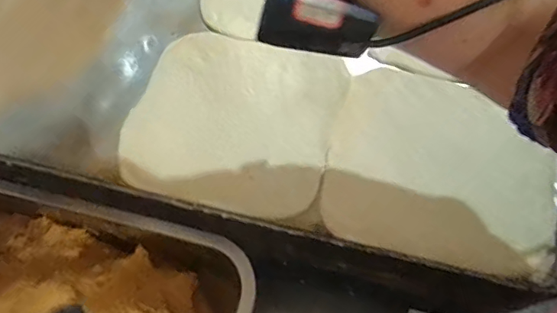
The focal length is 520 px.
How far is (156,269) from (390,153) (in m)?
0.242

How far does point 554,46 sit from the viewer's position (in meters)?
0.282

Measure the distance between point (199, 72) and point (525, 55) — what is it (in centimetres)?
31.4

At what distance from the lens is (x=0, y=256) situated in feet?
1.609

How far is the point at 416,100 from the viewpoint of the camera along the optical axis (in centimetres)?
48.2

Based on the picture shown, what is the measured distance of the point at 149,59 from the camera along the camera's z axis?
53.4cm

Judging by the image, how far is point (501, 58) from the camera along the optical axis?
0.316m

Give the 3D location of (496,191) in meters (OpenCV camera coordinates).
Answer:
(0.193, 0.031, 0.465)

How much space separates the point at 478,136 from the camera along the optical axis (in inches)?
18.67

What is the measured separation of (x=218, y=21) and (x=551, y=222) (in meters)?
0.367

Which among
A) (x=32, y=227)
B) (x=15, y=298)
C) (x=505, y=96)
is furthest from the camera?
(x=32, y=227)

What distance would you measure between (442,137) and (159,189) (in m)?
0.261

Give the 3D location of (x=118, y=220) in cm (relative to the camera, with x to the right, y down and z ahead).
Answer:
(-14.9, 5.9, 47.9)

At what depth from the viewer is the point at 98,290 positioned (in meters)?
0.458

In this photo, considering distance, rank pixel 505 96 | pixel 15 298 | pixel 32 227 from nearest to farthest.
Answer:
1. pixel 505 96
2. pixel 15 298
3. pixel 32 227

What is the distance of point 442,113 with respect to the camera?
1.569ft

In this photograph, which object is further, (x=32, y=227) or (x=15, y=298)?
(x=32, y=227)

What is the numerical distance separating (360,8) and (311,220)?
20.4 cm

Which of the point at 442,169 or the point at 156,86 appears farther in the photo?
the point at 156,86

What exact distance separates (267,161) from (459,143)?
0.575 feet

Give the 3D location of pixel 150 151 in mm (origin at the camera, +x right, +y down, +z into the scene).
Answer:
(-121, -5, 482)

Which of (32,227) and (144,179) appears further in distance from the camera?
(32,227)

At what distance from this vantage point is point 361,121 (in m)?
0.487
